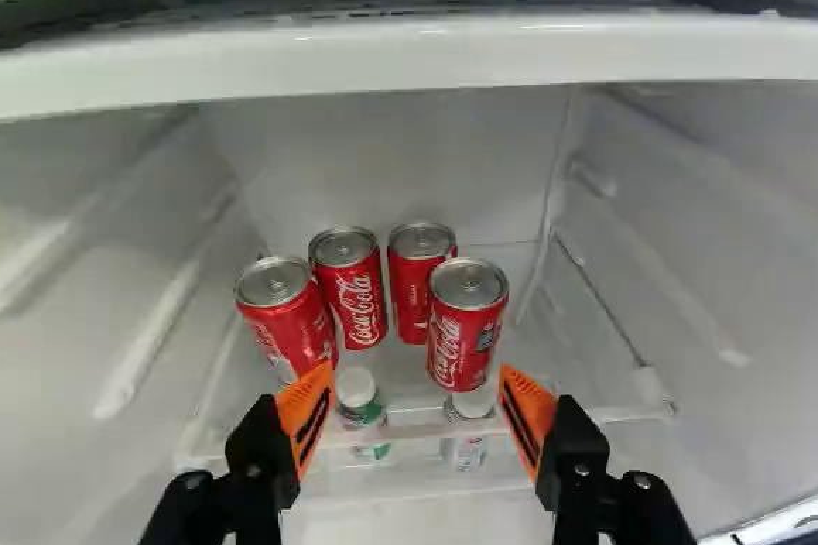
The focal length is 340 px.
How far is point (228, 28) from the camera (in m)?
0.087
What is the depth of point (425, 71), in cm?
10.0
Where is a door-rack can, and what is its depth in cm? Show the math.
Pixel: (276, 291)
Edges: (254, 331), (323, 300)
Size in the image = √((323 − 254)² + (331 − 300)²) = 76 px
Real size ≈ 5.2 cm
Depth = focal length × real size / size in the image = 340 × 5.2 / 76 = 23.3 cm
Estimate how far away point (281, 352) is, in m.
0.255
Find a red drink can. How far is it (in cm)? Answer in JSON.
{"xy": [469, 288], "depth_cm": 23.0}
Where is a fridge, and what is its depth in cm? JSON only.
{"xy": [623, 133], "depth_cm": 30.0}
